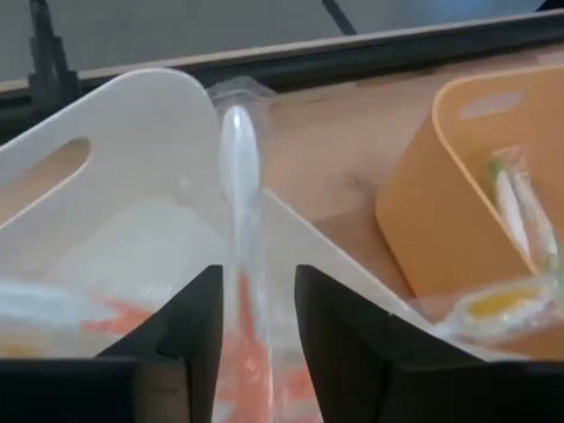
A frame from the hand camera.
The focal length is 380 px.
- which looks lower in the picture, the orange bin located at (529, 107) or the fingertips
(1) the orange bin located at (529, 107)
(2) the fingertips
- 2
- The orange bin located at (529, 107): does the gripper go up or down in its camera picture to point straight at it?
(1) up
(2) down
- 1
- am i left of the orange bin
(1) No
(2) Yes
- 2
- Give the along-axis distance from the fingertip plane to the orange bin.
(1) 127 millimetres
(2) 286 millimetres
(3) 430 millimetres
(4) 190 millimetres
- 1
